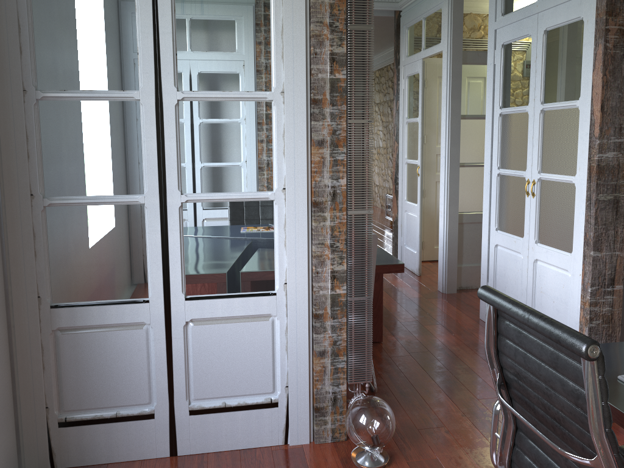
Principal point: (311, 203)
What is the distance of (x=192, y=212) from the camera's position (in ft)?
7.64

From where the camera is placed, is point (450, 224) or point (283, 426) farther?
point (450, 224)

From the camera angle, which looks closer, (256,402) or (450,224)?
(256,402)

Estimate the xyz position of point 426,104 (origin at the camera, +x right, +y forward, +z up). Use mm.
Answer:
(1266, 5976, 1100)

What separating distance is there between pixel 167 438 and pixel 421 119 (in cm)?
391

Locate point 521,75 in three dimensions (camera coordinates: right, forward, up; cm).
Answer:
(140, 361, 86)

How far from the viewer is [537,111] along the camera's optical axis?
3.41m

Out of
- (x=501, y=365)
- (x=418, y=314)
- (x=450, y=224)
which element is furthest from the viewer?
(x=450, y=224)

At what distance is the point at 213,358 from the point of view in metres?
2.41

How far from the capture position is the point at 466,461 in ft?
7.77

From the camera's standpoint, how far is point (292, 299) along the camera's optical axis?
7.94 ft

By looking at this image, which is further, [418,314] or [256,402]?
[418,314]

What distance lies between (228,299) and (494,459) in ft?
4.11

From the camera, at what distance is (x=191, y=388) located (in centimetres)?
242

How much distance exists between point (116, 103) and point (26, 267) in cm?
76

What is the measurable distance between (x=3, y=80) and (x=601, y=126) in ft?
8.41

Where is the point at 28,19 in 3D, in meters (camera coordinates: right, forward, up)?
(-1.11, 2.12, 0.72)

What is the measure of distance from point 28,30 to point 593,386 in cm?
223

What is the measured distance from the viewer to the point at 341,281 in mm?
2440

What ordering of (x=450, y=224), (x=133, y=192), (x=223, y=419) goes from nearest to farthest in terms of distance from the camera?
(x=133, y=192) < (x=223, y=419) < (x=450, y=224)

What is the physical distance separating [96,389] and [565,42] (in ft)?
10.1

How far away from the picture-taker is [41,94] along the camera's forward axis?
84.8 inches

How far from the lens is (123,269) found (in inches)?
90.7
